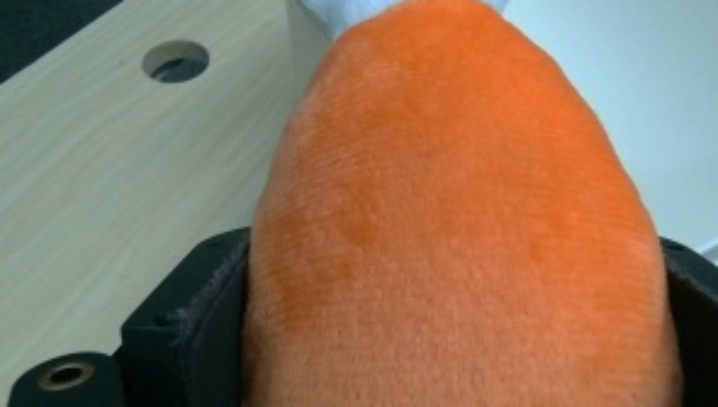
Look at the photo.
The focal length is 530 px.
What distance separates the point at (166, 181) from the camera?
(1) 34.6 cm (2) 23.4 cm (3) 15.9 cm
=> 1
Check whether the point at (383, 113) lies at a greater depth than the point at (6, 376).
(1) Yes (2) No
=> 2
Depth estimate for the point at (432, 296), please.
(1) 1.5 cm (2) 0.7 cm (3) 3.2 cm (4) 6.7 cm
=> 4
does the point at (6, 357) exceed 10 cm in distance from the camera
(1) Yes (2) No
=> 1
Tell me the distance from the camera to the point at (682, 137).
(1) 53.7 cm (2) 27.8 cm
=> 2
